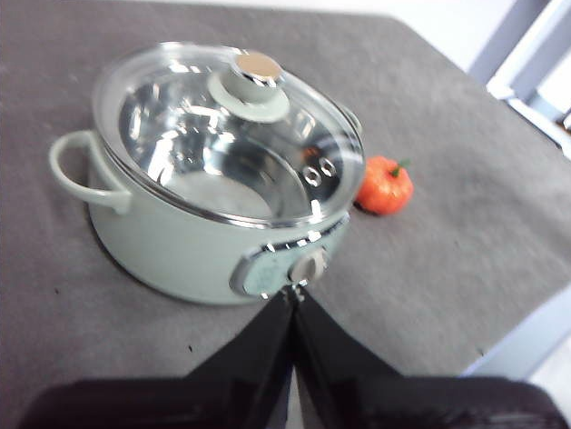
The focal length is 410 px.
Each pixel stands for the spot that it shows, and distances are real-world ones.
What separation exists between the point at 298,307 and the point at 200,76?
36.6 centimetres

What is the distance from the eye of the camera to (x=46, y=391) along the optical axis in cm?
31.2

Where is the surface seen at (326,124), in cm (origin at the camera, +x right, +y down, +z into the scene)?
(4.4, -9.6, 44.0)

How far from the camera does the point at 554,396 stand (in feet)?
1.50

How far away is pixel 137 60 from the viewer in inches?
15.15

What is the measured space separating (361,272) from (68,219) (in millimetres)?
318

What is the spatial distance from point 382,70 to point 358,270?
0.56m

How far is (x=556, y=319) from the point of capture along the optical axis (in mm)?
534

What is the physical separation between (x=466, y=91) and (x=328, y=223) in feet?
2.55

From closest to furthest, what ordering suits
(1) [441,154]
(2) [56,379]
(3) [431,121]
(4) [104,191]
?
(4) [104,191] < (2) [56,379] < (1) [441,154] < (3) [431,121]

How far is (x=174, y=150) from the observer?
44.8 centimetres

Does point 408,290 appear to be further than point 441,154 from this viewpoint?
No

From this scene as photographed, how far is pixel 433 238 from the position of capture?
56.2 cm

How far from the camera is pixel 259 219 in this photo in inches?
11.88

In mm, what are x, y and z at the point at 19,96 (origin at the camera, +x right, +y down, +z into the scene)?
(-320, -142, 504)

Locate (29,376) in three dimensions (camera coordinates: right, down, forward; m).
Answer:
(-0.193, 0.123, 0.315)

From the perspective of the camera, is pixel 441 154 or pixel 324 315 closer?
pixel 324 315

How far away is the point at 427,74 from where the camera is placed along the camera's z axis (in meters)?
0.94

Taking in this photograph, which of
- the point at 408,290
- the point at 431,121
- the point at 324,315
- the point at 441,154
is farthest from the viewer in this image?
the point at 431,121

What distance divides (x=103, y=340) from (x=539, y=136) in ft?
3.09

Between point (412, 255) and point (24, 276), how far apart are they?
42.3cm

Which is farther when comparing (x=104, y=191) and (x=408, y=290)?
(x=408, y=290)

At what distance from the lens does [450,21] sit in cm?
131.7
